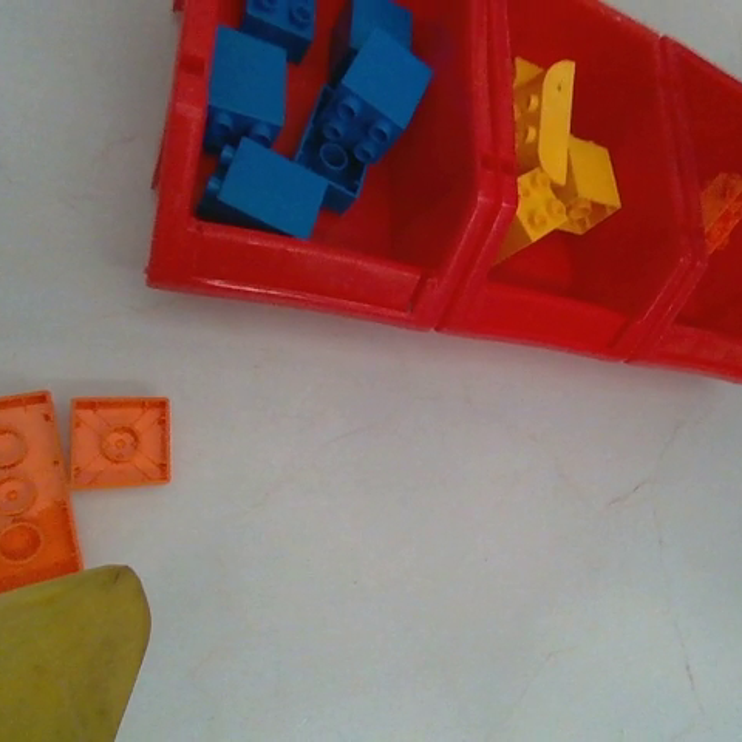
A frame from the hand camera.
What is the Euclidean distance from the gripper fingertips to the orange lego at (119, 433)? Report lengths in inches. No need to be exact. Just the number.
7
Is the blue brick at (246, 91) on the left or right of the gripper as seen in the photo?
left
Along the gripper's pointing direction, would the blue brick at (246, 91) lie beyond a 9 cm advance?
Yep.
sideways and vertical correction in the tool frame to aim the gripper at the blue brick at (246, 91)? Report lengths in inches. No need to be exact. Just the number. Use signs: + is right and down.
-3, -3
